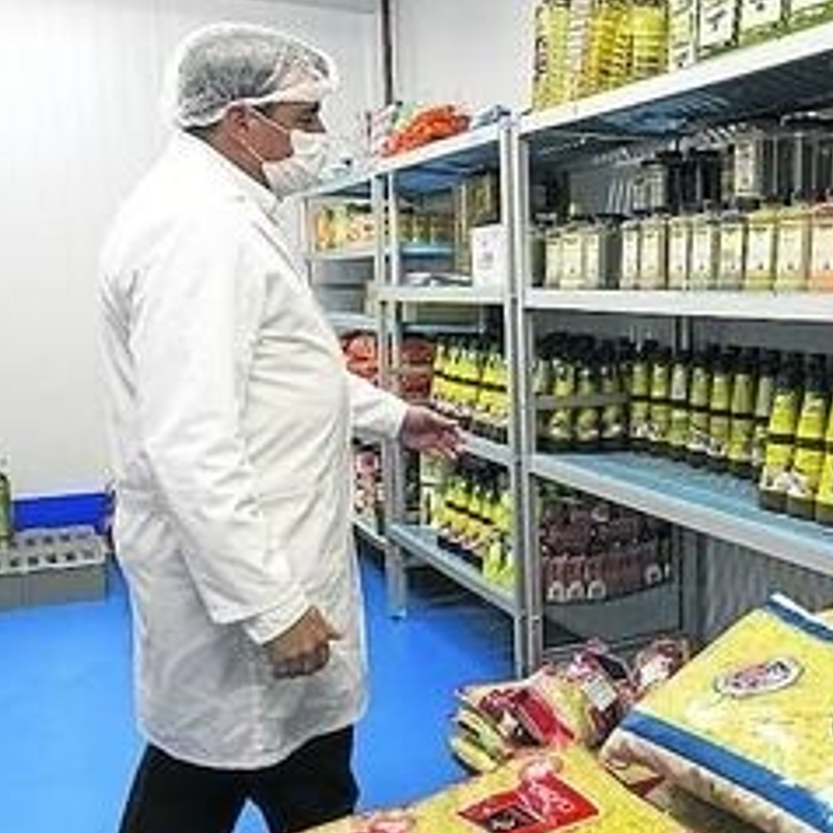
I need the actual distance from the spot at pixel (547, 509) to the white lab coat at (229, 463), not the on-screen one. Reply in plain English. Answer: The 3D distance between the spot at pixel (547, 509) and the white lab coat at (229, 463) comes to 1.60 m.
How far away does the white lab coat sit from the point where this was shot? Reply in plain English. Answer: In camera coordinates, the white lab coat has a depth of 1.99 m.
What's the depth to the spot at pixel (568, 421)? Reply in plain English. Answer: The range from the camera to the spot at pixel (568, 421) is 3.38 m.
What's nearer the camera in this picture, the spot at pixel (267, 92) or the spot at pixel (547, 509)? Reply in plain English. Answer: Of the spot at pixel (547, 509) and the spot at pixel (267, 92), the one nearer the lens is the spot at pixel (267, 92).
